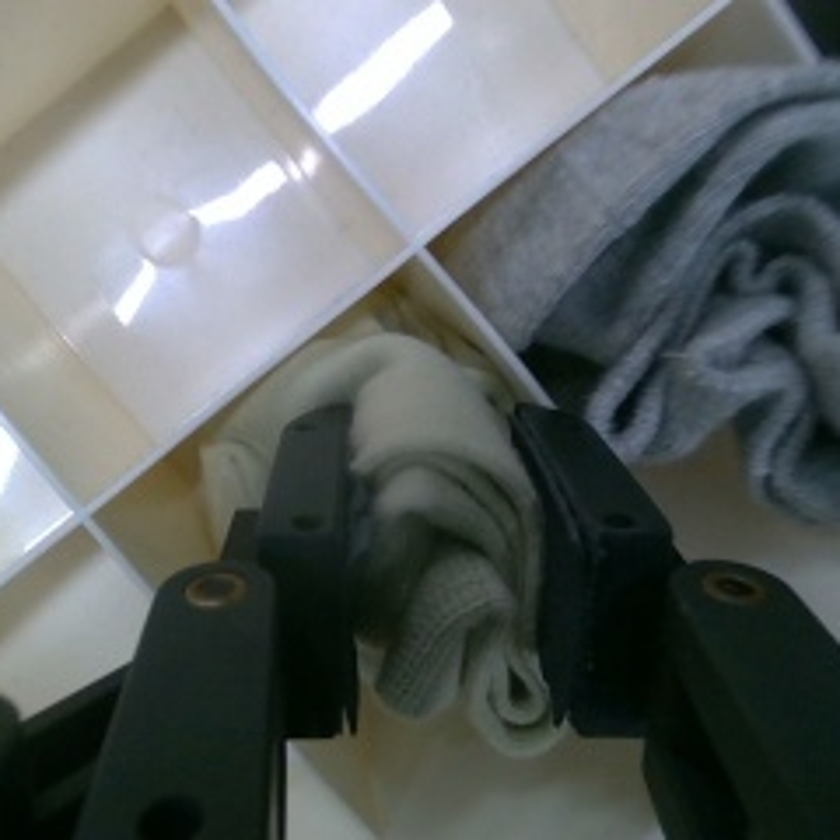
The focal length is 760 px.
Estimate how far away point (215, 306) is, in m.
0.144
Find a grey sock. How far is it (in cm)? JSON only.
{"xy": [750, 257], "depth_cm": 8.9}
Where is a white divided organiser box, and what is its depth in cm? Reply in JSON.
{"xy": [1, 218], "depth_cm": 13.9}
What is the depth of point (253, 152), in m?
0.141
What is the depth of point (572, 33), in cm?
14.1
